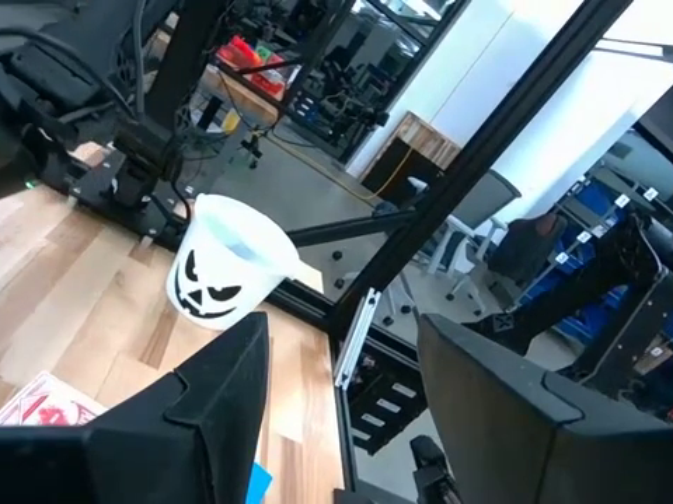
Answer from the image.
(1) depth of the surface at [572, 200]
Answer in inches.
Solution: 183.1 inches
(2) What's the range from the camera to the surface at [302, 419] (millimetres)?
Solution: 529 millimetres
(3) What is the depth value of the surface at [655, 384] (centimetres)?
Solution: 457.5 centimetres
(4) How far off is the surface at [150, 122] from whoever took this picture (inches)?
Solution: 21.0 inches
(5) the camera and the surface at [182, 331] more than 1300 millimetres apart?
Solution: No
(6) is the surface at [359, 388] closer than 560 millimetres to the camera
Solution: No
